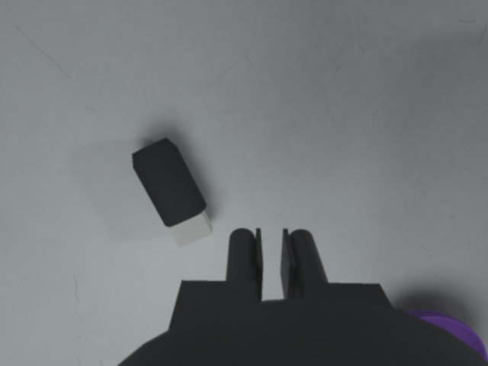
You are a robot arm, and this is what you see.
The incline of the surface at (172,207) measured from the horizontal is 0°.
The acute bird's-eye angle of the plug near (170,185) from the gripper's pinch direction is 64°.
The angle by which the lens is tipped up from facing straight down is 15°.
